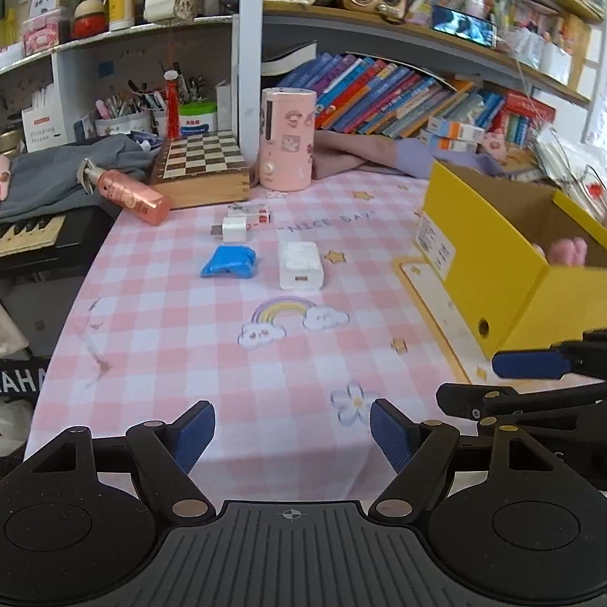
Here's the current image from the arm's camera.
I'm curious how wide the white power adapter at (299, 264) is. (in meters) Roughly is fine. The white power adapter at (299, 264): about 0.04 meters.
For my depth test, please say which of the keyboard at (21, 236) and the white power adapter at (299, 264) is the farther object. The keyboard.
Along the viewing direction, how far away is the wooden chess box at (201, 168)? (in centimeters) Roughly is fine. The depth is 47 centimeters.
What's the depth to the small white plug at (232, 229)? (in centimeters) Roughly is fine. Maybe 40 centimeters.
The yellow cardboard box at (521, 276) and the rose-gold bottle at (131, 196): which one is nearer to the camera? The yellow cardboard box is nearer.
